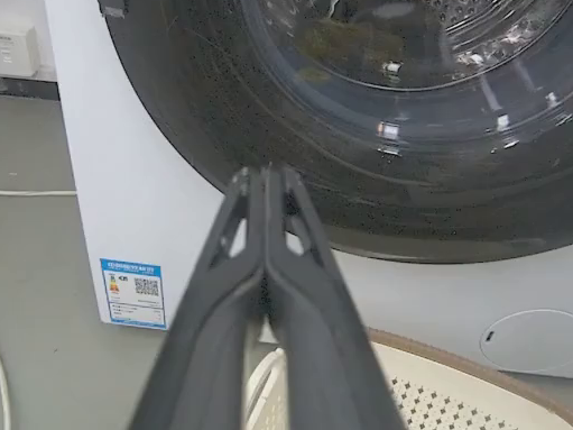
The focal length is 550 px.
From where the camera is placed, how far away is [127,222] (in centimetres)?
56.8

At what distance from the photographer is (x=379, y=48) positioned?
45.3 centimetres

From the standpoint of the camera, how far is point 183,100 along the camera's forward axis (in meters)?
0.431

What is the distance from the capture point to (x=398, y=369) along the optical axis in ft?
1.839

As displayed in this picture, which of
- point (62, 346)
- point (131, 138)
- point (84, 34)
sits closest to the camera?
point (84, 34)

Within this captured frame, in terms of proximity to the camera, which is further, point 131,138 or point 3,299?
point 3,299

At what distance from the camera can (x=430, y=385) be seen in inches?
21.93

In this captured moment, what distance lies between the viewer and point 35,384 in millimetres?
648

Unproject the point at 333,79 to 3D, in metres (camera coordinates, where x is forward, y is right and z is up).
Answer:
(0.469, 0.040, 0.118)

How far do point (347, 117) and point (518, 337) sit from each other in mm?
336

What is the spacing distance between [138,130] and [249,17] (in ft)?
0.484

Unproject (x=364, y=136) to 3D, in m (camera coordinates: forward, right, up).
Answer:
(0.474, 0.067, 0.068)

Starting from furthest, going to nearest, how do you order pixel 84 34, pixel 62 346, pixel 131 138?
pixel 62 346 > pixel 131 138 > pixel 84 34

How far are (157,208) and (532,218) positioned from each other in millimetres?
344

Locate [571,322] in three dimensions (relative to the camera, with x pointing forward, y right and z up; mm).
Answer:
(608, 304, -115)

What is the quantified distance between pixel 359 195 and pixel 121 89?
0.224 metres

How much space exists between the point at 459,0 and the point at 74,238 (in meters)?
0.645

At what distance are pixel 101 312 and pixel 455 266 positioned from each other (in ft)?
1.355

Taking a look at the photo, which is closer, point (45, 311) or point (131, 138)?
point (131, 138)

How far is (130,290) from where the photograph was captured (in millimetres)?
637

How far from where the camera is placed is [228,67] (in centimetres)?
42.4

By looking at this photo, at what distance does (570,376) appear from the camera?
2.205 feet

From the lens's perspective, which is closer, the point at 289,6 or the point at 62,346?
the point at 289,6
